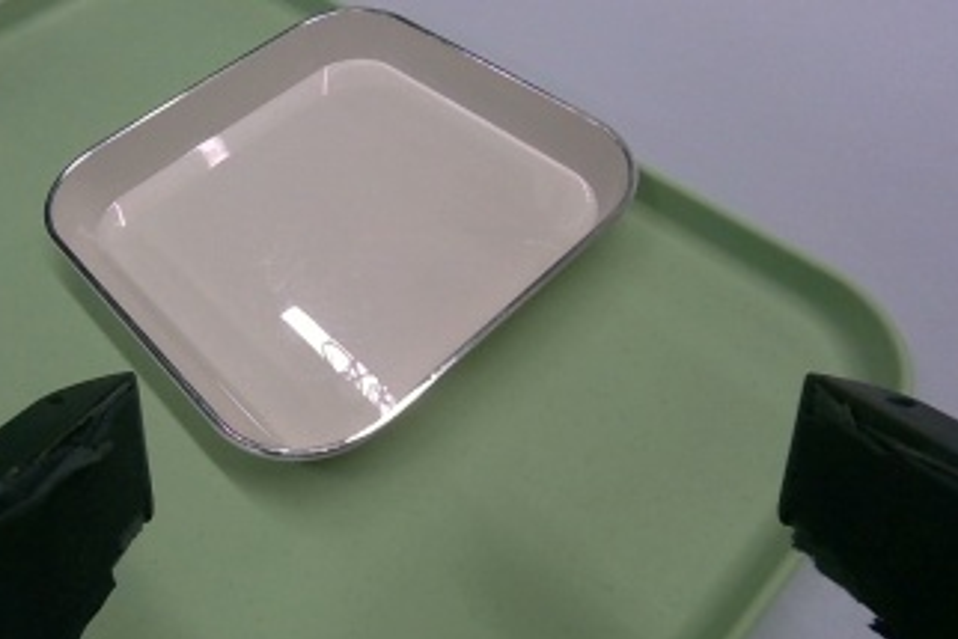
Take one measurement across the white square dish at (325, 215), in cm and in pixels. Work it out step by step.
Real size ≈ 15.1 cm
Opposite edges: (158, 356), (492, 65)
Apparent size = √((492 − 158)² + (356 − 65)²) = 443 px
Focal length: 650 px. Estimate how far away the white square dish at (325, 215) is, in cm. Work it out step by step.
Distance = focal length × real size ÷ apparent size = 650 × 15.1 ÷ 443 = 22.2 cm
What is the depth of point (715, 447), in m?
0.167
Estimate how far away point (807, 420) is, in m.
0.082
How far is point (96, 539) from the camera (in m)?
0.075
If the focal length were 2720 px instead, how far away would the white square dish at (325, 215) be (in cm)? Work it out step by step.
Distance = focal length × real size ÷ apparent size = 2720 × 15.1 ÷ 443 = 92.7 cm
